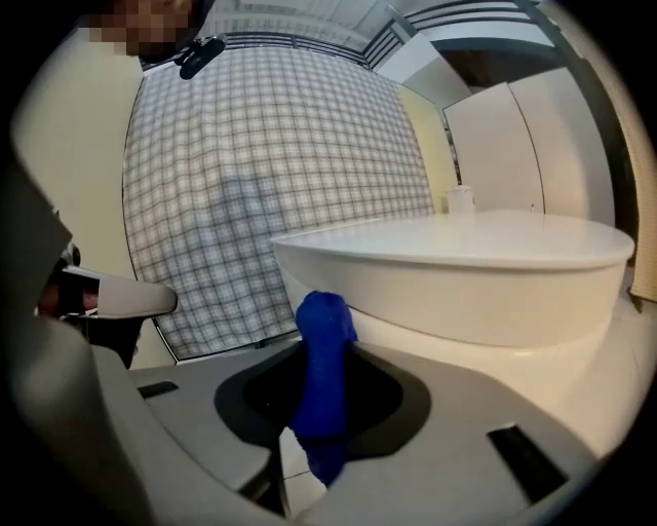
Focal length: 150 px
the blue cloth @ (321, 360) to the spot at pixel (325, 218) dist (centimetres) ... 67.6
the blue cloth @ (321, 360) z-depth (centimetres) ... 9.0
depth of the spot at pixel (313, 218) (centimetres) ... 68.3
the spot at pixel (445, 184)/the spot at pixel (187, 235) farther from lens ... spot at pixel (445, 184)
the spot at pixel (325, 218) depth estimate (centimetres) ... 70.7
